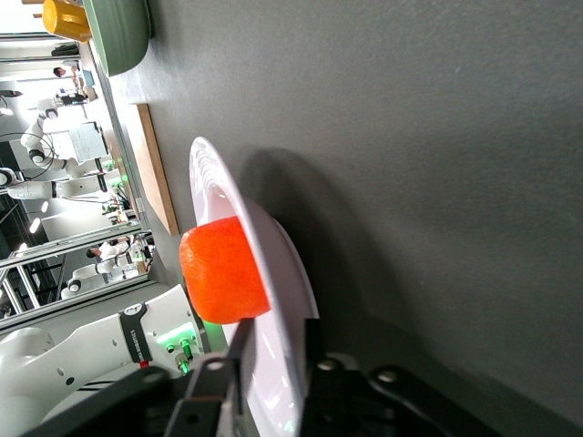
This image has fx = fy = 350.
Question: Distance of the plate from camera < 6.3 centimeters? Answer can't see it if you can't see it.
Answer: no

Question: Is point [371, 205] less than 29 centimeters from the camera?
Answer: yes

